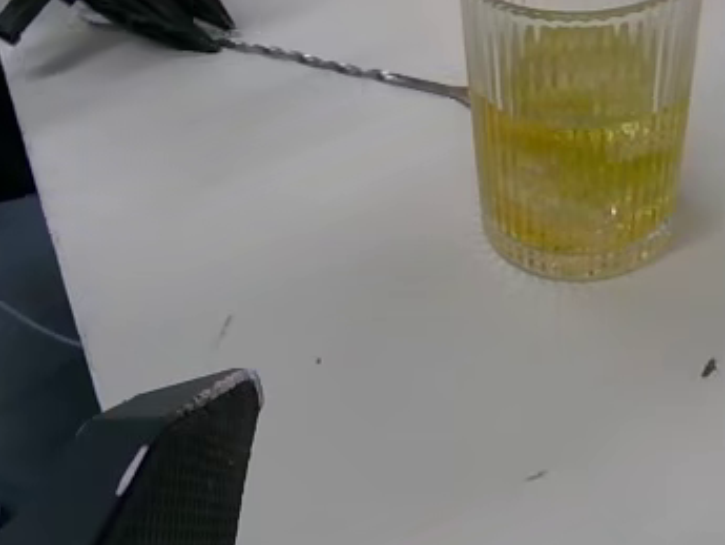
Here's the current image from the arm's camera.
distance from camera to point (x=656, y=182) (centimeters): 25.6
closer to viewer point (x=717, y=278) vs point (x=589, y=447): point (x=589, y=447)
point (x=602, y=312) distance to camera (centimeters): 25.7
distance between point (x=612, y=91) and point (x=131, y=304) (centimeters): 17.6
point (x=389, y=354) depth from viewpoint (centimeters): 26.0
